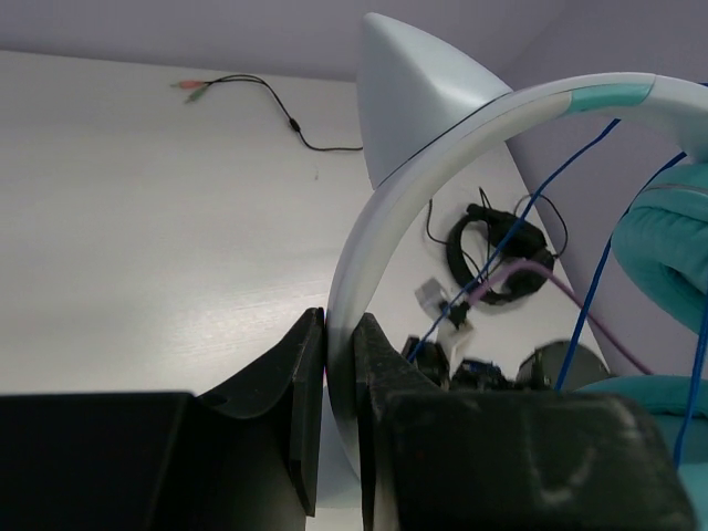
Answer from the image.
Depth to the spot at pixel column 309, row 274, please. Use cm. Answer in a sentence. In camera coordinates, the spot at pixel column 309, row 274 has a depth of 58.1 centimeters.
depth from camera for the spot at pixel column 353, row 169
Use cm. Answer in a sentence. In this image, the depth of the spot at pixel column 353, row 169 is roughly 68.5 centimeters.
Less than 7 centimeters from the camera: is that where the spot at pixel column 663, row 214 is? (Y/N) N
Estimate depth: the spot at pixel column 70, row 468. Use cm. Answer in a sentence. Looking through the camera, the spot at pixel column 70, row 468 is about 3.1 centimeters away.
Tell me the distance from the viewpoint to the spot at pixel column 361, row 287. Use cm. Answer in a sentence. The camera is separated from the spot at pixel column 361, row 287 by 12.6 centimeters.
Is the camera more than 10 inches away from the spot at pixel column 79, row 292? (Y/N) Y
